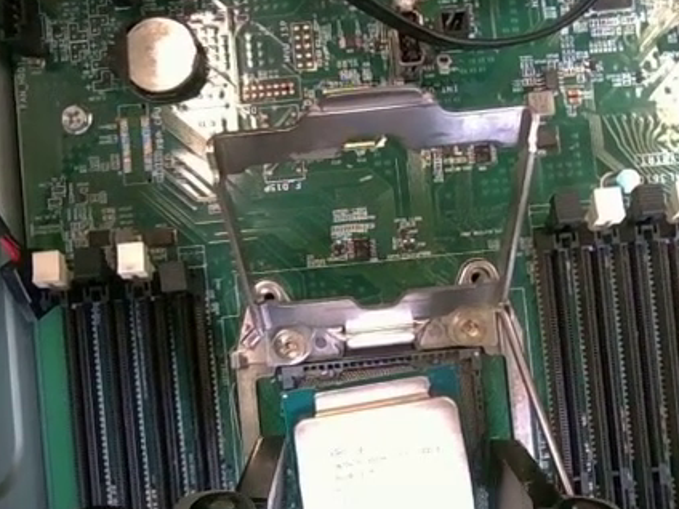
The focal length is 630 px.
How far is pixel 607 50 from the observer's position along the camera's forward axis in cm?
16.9

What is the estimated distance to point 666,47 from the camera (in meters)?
0.169

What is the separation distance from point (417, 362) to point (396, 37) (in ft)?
0.271

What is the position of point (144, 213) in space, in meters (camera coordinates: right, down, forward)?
(-0.052, -0.011, 0.168)

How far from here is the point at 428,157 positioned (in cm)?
16.8

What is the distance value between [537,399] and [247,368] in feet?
0.248

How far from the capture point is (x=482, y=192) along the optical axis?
16.8cm

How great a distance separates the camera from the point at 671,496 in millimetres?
161

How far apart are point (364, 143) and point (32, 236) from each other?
9.2 cm

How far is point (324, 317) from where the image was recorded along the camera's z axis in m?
0.159

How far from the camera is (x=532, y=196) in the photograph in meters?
0.167

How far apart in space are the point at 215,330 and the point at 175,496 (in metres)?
0.044

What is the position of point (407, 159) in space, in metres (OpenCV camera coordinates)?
(0.018, -0.025, 0.168)

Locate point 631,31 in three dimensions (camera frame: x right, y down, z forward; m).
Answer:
(0.079, -0.060, 0.169)

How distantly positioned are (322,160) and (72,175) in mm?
67

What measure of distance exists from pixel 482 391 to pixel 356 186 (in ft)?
0.207

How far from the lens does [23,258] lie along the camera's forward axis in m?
0.154

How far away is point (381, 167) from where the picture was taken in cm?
16.8
